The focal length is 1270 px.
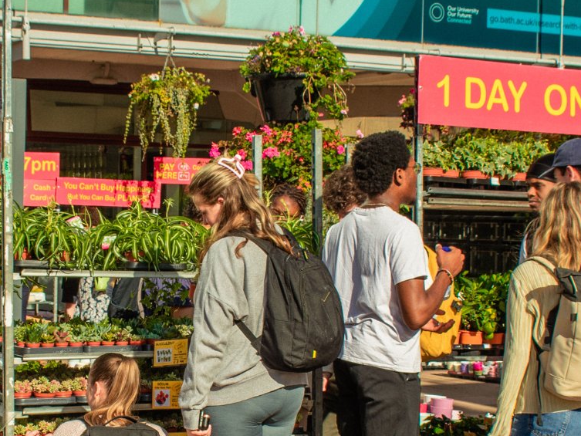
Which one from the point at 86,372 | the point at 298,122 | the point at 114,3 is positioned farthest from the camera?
the point at 114,3

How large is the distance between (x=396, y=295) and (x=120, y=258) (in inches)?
51.0

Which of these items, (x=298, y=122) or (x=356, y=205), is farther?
(x=298, y=122)

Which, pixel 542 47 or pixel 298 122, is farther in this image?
pixel 542 47

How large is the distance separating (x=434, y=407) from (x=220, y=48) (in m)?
10.3

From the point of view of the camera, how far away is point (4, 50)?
4.78m

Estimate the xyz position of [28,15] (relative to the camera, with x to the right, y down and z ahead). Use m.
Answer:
(-3.14, -2.42, 15.16)

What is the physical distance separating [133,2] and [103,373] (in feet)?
42.7

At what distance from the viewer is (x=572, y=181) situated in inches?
197

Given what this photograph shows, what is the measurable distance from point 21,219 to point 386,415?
1.80 metres

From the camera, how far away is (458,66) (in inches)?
245

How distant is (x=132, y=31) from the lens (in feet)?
52.3

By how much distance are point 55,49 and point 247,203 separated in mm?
11572

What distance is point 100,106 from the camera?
19859mm

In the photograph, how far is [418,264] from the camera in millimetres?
5029

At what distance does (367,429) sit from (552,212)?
112 centimetres

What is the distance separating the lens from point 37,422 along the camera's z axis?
554 centimetres

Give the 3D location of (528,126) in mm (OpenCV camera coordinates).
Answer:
(1183, -453, 6417)

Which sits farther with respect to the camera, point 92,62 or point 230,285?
point 92,62

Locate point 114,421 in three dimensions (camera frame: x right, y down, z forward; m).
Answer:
(-0.68, 0.79, 4.87)

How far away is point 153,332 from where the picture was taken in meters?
5.63

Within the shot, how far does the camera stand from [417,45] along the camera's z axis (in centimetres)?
1789

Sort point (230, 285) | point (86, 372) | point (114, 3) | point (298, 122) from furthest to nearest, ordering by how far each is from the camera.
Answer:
point (114, 3)
point (298, 122)
point (86, 372)
point (230, 285)
